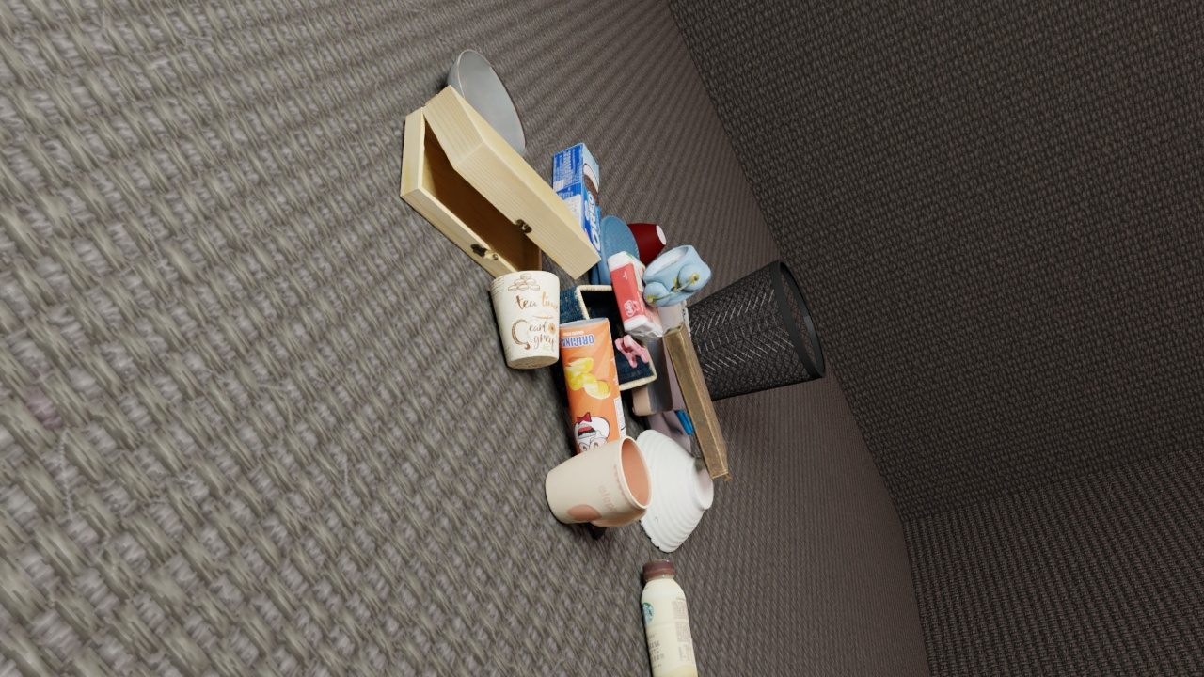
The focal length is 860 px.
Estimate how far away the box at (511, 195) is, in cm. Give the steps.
Opposite edges: (412, 112), (575, 279)
Physical span ≈ 27.7 cm
Span in the image = sqrt((575 - 412)^2 + (279 - 112)^2) = 233 px
Distance from the camera = focal length * physical span / span in the image = 860 * 27.7 / 233 = 102.2 cm
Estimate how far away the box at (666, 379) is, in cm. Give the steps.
Opposite edges: (662, 307), (657, 413)
Physical span ≈ 16.1 cm
Span in the image = sqrt((662 - 657)^2 + (413 - 307)^2) = 106 px
Distance from the camera = focal length * physical span / span in the image = 860 * 16.1 / 106 = 130.6 cm
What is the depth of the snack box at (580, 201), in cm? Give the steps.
Opposite edges: (580, 142), (599, 254)
Physical span ≈ 17.2 cm
Span in the image = sqrt((599 - 580)^2 + (254 - 142)^2) = 114 px
Distance from the camera = focal length * physical span / span in the image = 860 * 17.2 / 114 = 129.8 cm
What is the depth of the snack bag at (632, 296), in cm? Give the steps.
Opposite edges: (619, 252), (647, 341)
Physical span ≈ 13.0 cm
Span in the image = sqrt((647 - 619)^2 + (341 - 252)^2) = 93 px
Distance from the camera = focal length * physical span / span in the image = 860 * 13.0 / 93 = 120.2 cm
